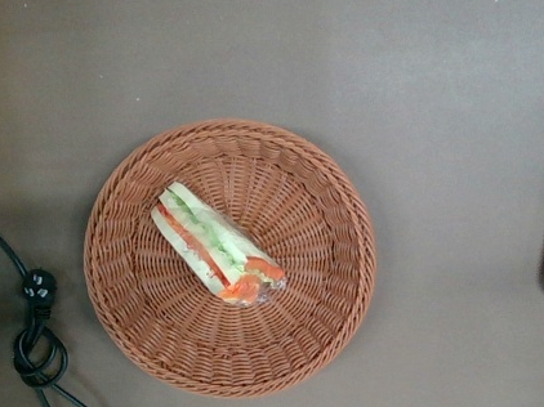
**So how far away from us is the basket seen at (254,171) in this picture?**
The distance from the camera to the basket seen at (254,171) is 51.7 cm.

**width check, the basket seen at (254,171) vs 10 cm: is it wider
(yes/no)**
yes

